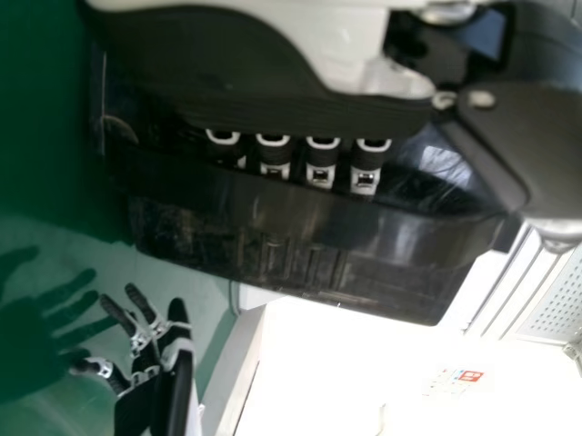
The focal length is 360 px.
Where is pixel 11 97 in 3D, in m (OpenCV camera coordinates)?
(-0.129, -0.051, 0.123)

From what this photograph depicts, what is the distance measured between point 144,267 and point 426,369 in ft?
2.355

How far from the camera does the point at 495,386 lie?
0.757 meters

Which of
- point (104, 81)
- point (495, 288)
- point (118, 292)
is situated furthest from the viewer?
point (495, 288)

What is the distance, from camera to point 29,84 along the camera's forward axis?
13.2cm

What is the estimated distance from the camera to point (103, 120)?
0.173 meters

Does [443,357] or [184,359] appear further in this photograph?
[443,357]

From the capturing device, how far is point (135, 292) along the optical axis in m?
0.237

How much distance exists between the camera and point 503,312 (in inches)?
24.19

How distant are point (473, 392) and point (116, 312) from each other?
89.5cm

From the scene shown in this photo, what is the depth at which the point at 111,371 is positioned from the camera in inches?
8.71

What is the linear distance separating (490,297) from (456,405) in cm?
41.6

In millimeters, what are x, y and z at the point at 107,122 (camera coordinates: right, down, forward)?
(-104, -48, 174)

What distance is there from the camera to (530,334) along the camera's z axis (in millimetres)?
636

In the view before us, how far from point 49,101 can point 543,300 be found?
788 mm

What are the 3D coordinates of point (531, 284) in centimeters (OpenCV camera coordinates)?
(43.8, 14.2, 57.7)

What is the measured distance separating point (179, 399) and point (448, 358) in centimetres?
73.5

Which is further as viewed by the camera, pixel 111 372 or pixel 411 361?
pixel 411 361

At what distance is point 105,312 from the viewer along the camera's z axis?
24.5cm

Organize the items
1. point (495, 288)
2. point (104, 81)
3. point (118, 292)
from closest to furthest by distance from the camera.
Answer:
point (104, 81)
point (118, 292)
point (495, 288)

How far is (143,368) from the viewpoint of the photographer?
0.748 feet

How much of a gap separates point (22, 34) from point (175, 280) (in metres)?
0.298

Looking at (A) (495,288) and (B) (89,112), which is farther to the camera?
(A) (495,288)
